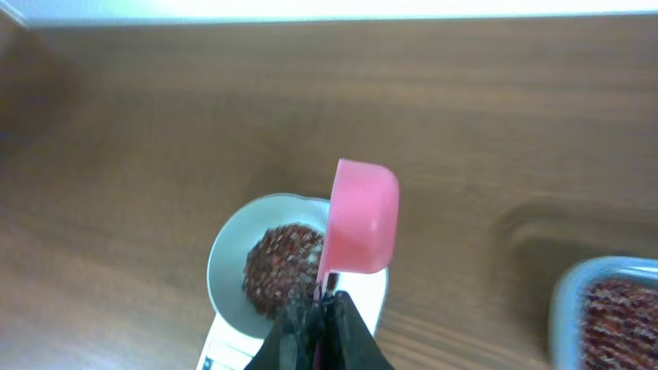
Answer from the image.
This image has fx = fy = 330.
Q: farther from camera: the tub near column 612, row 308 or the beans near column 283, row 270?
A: The beans lies farther out.
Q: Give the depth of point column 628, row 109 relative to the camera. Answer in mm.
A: It's roughly 339 millimetres from the lens.
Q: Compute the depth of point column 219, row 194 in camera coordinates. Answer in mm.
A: About 424 millimetres.
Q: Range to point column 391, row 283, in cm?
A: Its depth is about 32.8 centimetres.
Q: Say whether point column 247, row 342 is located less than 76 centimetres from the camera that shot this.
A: Yes.
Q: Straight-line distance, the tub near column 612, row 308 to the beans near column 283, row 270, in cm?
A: roughly 25.1 centimetres
